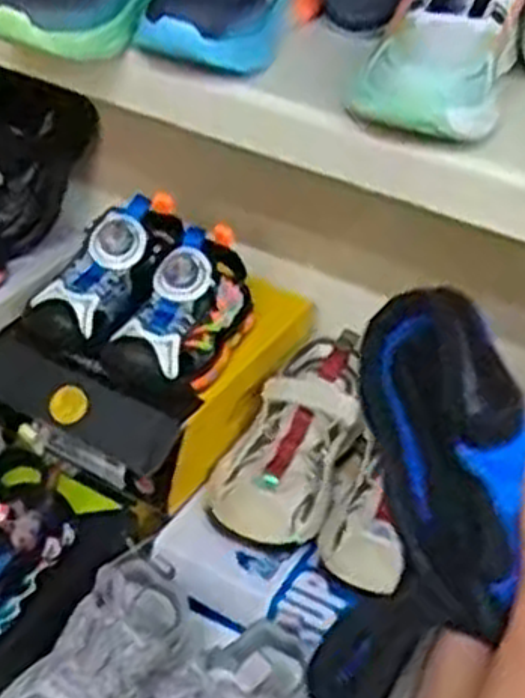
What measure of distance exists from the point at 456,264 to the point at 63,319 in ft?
1.361

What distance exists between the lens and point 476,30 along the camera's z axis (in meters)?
0.658

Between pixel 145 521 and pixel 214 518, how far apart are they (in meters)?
0.057

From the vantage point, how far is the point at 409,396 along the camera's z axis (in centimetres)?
31.8

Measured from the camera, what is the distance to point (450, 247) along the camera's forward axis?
1.056 meters

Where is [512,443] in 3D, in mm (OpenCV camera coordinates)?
(62, 24, 275)

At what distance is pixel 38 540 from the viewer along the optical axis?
737 mm

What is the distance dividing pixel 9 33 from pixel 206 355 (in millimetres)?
299

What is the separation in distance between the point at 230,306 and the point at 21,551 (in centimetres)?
27.0

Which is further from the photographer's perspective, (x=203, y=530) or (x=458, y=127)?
(x=203, y=530)

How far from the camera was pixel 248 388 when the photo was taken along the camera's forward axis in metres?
0.917

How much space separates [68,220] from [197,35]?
1.120ft

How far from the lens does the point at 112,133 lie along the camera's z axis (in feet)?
3.178

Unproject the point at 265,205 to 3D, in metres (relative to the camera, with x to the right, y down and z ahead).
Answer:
(0.001, -0.140, 1.048)

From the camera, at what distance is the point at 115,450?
0.843 meters

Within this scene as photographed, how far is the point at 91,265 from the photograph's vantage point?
0.863 meters

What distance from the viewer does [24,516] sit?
72.1 cm

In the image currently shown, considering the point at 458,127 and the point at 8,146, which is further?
the point at 8,146

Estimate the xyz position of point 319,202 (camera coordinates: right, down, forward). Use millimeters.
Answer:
(53, -142, 1051)

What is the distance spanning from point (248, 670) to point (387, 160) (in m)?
0.348
